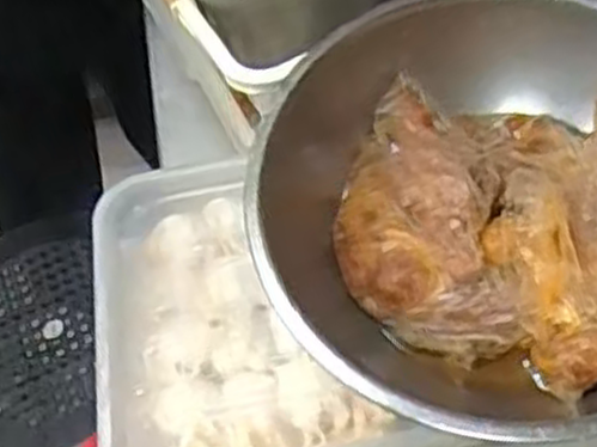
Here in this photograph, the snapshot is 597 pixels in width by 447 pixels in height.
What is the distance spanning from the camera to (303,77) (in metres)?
0.44

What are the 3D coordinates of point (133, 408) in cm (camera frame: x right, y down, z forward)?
(-7.3, 8.2, 44.6)

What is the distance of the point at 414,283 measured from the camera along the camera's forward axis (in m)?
0.41

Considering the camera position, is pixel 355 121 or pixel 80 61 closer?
pixel 355 121

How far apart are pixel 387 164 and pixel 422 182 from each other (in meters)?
0.03

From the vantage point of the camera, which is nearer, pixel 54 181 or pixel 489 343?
pixel 489 343

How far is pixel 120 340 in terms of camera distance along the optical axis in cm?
45.9

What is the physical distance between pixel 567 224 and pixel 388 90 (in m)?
0.12

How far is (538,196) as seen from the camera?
15.61 inches

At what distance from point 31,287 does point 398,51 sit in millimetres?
766

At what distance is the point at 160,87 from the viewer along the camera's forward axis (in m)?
0.66

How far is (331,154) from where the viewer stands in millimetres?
475

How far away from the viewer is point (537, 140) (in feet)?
1.51

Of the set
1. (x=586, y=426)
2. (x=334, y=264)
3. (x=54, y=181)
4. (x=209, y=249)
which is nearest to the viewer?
(x=586, y=426)

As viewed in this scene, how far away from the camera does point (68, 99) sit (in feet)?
3.64

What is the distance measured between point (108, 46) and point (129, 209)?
56.4 centimetres

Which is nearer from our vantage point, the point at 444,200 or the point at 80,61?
the point at 444,200

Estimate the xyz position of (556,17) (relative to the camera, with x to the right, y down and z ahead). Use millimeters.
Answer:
(122, -98, 444)

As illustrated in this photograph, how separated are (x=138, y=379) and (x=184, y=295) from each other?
1.85 inches

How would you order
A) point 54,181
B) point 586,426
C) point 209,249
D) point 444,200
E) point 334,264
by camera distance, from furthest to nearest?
point 54,181 > point 209,249 > point 334,264 > point 444,200 > point 586,426

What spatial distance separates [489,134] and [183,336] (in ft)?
0.58

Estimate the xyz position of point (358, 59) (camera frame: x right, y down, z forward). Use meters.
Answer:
(0.028, -0.078, 0.454)

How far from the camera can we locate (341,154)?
47.3 centimetres
